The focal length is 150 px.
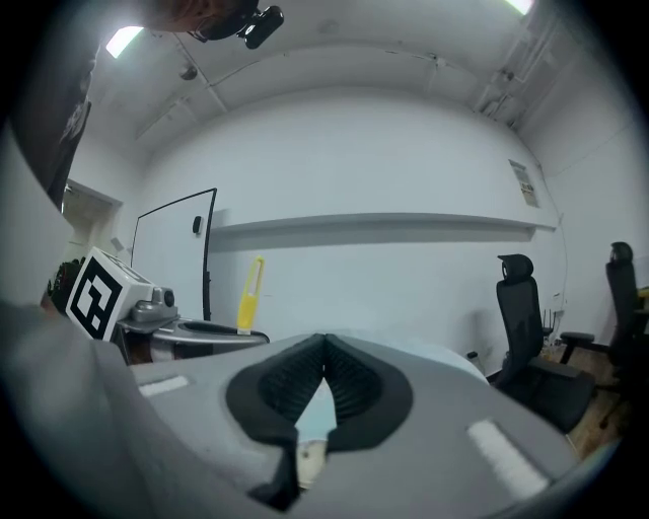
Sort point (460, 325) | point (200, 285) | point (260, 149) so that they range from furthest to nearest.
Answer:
point (260, 149), point (460, 325), point (200, 285)

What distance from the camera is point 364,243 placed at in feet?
3.51

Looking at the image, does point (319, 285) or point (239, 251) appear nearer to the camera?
point (319, 285)

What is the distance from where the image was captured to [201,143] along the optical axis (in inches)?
48.34

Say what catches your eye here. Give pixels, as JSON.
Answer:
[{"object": "yellow brush", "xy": [249, 293]}]

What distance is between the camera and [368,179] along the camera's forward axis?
3.167 ft

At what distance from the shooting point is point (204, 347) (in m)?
0.10

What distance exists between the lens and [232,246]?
115.7cm

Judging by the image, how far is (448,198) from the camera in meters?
0.90

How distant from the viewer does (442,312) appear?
94.2cm

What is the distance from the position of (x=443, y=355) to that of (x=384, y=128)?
5.320 ft

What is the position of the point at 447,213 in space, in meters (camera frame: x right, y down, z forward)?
(0.857, -0.305, 0.879)

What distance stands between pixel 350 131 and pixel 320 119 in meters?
0.32

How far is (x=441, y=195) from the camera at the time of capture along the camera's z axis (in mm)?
904

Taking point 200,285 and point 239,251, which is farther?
point 239,251

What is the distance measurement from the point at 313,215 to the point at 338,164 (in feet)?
1.43

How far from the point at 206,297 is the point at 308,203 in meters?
0.90

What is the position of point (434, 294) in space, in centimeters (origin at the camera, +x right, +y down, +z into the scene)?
(80.5, 27.7, 96.8)
